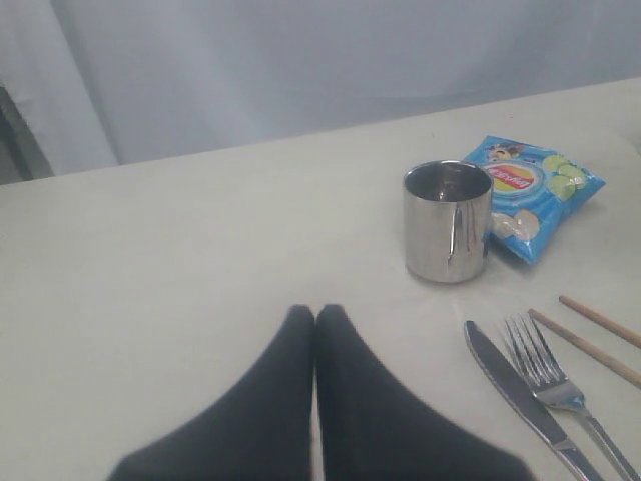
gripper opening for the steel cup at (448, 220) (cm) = 6.0
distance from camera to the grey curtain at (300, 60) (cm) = 88.7
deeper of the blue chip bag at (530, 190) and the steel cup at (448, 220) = blue chip bag
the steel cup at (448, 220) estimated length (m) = 0.094
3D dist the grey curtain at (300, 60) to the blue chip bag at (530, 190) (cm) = 58.6
